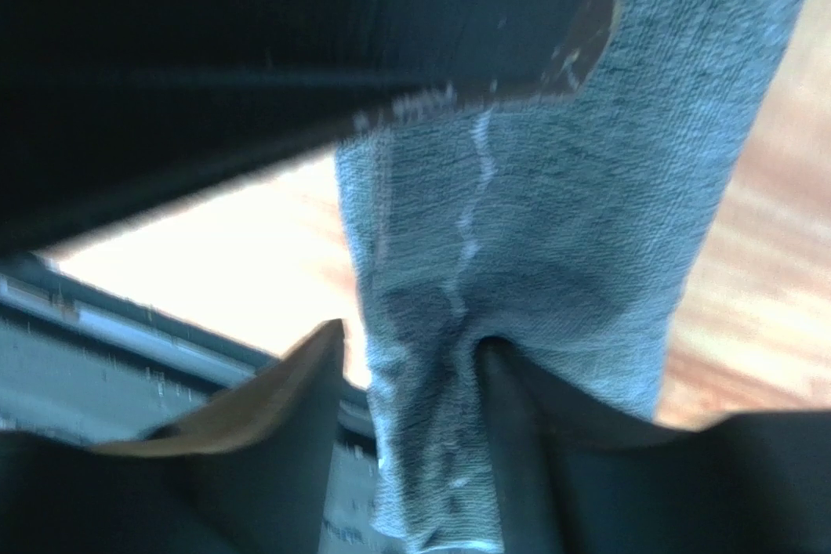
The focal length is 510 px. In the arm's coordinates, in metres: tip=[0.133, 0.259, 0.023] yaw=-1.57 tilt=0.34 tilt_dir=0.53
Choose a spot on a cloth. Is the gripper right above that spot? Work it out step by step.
Cloth: at (527, 212)
Spot straight below the gripper: (415, 338)
Offset right in the picture: about 0.028 m
Offset up in the picture: about 0.045 m
Picture right, in the arm's axes = (cos(yaw), sin(yaw)) = (cos(-1.57), sin(-1.57)) = (0.001, -1.000)
Picture up, in the arm's axes = (-sin(yaw), cos(yaw)) = (1.000, 0.001)
Move = offset right * picture right + offset up * picture up = 0.028 * (0.001, -1.000) + 0.045 * (1.000, 0.001) = (0.045, -0.028) m
Target = tip + move = (0.133, 0.259) + (0.045, -0.028) = (0.178, 0.231) m
Length of the move = sqrt(0.045^2 + (-0.028)^2) = 0.053 m
Lined up (within 0.02 m)? 0.053 >= 0.02, so no
